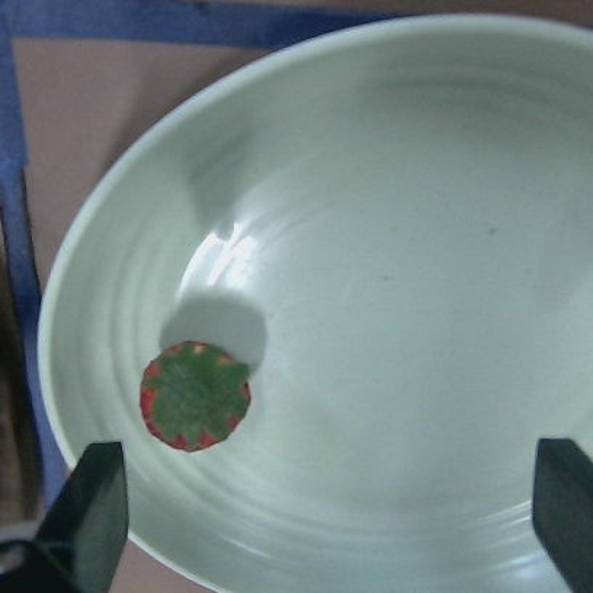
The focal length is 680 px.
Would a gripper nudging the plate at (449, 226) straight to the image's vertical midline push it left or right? Left
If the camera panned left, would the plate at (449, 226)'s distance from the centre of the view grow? Yes
